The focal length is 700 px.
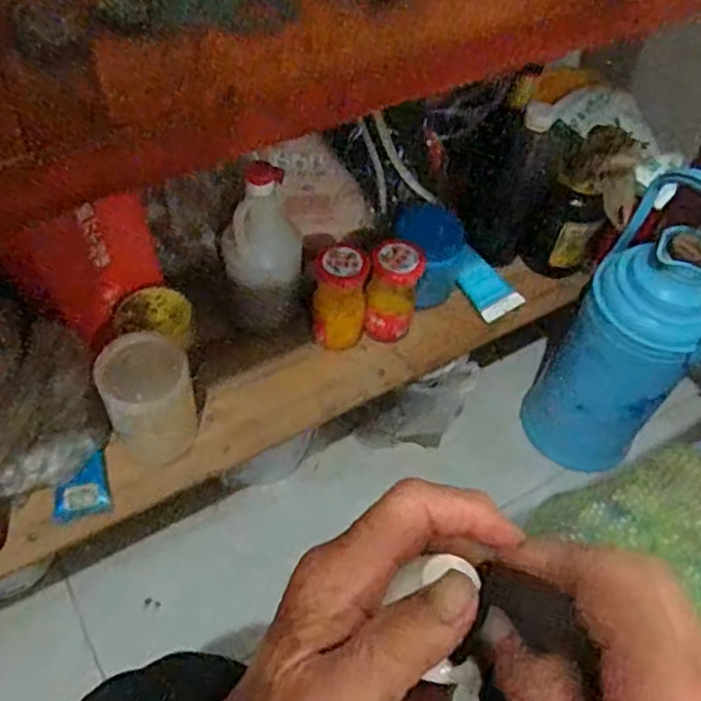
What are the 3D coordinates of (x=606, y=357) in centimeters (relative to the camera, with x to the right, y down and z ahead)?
(30.6, 0.8, 84.3)

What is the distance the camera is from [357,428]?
3.280 ft

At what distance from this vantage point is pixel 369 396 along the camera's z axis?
819 mm

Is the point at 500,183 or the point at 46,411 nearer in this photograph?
the point at 46,411

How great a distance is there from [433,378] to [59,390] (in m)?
0.424

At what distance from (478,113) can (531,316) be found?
25.9 centimetres

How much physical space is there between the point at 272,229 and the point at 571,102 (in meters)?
0.444

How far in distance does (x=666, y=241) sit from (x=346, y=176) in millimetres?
388

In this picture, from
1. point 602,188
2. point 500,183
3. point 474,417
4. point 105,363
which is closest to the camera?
point 105,363

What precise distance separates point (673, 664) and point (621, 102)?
33.53 inches

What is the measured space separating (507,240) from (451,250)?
0.248ft

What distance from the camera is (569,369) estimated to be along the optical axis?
0.885m

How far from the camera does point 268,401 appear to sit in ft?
2.578

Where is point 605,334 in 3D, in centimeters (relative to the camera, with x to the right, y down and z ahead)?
(30.3, -1.9, 83.6)

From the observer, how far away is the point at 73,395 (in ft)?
2.396

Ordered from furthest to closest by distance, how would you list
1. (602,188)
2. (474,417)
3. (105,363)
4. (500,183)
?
(474,417) → (500,183) → (602,188) → (105,363)

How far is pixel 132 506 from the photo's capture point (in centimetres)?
71.8

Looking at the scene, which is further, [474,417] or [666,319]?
[474,417]

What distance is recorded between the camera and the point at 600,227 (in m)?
0.864

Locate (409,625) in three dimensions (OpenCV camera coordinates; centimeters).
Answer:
(2.0, 9.4, 24.0)

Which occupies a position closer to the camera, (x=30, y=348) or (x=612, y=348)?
(x=30, y=348)

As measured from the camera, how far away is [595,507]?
41.7cm

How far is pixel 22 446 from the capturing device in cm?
69.9
